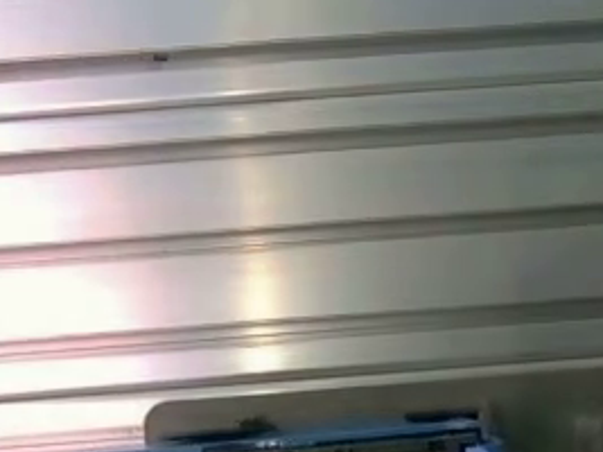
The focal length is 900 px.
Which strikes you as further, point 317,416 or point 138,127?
point 138,127

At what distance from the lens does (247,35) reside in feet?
1.341

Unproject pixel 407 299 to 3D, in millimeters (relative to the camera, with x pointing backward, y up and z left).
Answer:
(-378, -31, -45)

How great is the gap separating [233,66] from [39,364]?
15.1 cm

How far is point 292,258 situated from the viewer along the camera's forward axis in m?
0.387

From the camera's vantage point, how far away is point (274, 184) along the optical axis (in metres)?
0.394

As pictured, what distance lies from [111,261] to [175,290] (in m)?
0.030

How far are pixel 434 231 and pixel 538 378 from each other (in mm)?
76

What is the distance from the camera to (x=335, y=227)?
0.388 meters

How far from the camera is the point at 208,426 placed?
368mm

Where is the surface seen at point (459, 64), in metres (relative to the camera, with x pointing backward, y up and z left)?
(-0.394, 0.069, -0.069)

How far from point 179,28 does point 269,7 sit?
4.0 centimetres

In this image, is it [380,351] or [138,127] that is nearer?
[380,351]

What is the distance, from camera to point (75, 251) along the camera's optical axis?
40.1cm

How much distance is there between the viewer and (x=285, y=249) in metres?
0.388

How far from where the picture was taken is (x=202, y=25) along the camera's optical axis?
412 mm

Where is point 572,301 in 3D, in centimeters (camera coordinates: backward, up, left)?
(-36.9, -3.1, -11.4)

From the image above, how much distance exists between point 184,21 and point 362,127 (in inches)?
3.54

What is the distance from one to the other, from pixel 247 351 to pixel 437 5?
17.0cm

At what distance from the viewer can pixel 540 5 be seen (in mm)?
394
